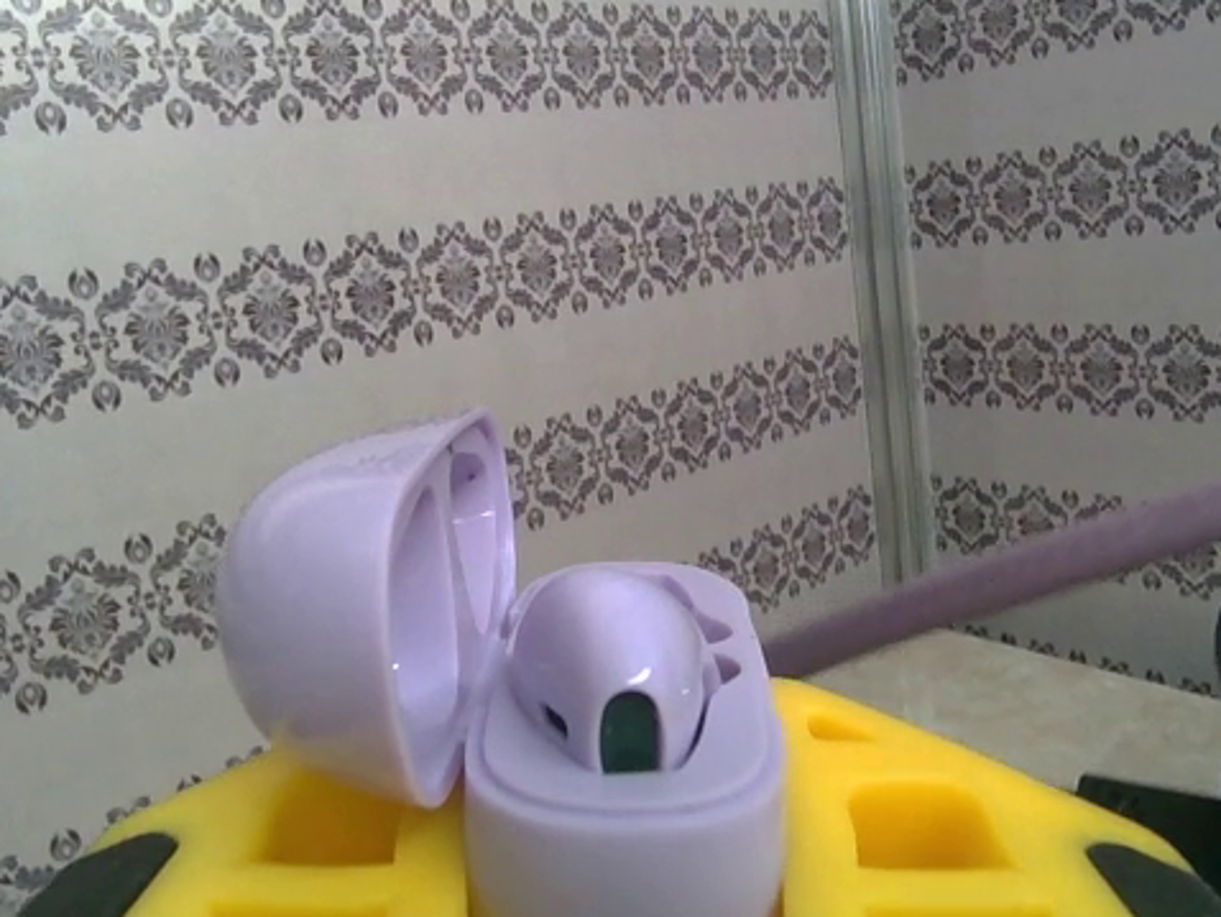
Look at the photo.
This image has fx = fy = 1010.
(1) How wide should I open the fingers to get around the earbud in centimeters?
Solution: 1.4 cm
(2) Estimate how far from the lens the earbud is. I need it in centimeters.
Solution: 6.1 cm
